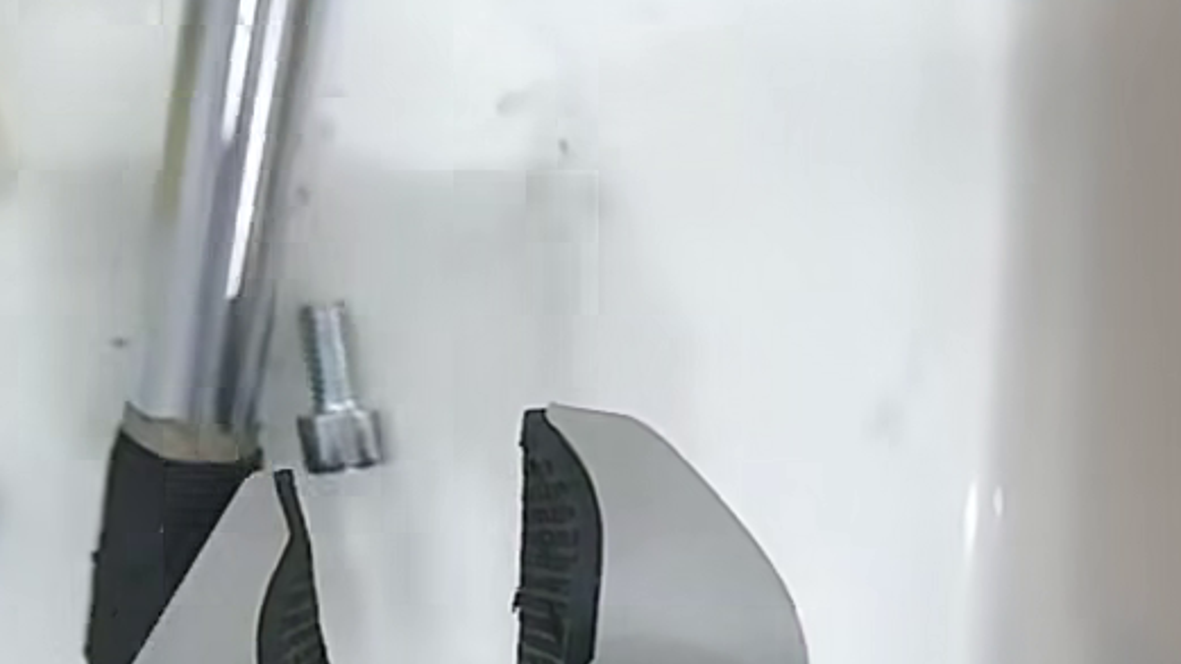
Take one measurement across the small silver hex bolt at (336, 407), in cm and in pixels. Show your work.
Real size ≈ 2.3 cm
Opposite edges: (322, 304), (346, 473)
Apparent size = √((346 − 322)² + (473 − 304)²) = 171 px
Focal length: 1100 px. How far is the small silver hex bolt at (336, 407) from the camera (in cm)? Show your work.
Distance = focal length × real size ÷ apparent size = 1100 × 2.3 ÷ 171 = 14.8 cm
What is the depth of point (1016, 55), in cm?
14.6
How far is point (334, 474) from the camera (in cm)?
15.1
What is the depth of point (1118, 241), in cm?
15.8
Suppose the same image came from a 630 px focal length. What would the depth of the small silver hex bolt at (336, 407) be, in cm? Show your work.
Distance = focal length × real size ÷ apparent size = 630 × 2.3 ÷ 171 = 8.5 cm
